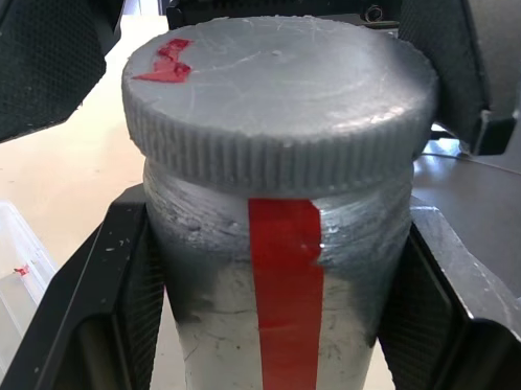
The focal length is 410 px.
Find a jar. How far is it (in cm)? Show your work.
Pixel: (280, 311)
Edges: (150, 215), (409, 215)
Apparent span = 409 − 150 = 259 px
Actual span ≈ 4.2 cm
Distance = focal length × actual span ÷ apparent span = 410 × 4.2 ÷ 259 = 6.6 cm
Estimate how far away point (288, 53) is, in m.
0.068
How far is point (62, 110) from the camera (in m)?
0.085
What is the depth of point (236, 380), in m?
0.075
